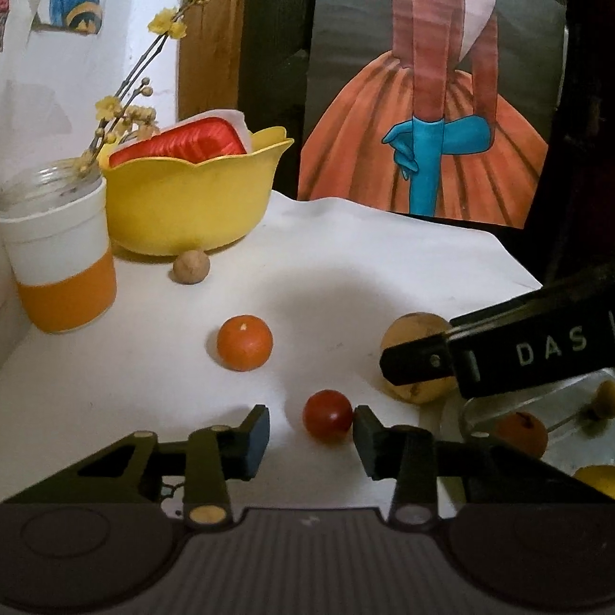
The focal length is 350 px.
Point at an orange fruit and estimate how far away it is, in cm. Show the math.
Pixel: (245, 340)
Edge pixels: (216, 343), (272, 343)
Size in the image = 272 - 216 = 56 px
Real size ≈ 3.1 cm
Depth = focal length * real size / size in the image = 350 * 3.1 / 56 = 19.4 cm
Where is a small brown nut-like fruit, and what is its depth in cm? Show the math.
Pixel: (193, 265)
Edge pixels: (191, 250), (191, 284)
Size in the image = 284 - 250 = 34 px
Real size ≈ 2.6 cm
Depth = focal length * real size / size in the image = 350 * 2.6 / 34 = 26.8 cm
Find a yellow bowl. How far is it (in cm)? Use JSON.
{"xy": [164, 206], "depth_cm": 23.5}
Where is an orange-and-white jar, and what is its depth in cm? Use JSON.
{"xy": [51, 210], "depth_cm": 15.4}
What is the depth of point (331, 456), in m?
0.159
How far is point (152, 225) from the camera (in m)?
0.248
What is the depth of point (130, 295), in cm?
24.8
